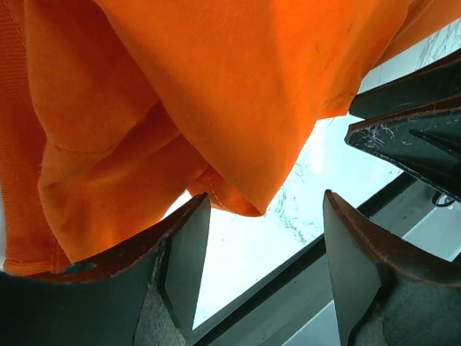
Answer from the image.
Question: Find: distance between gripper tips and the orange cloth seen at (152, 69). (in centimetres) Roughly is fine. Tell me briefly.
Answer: From the fingertips, the distance to the orange cloth seen at (152, 69) comes to 7 cm.

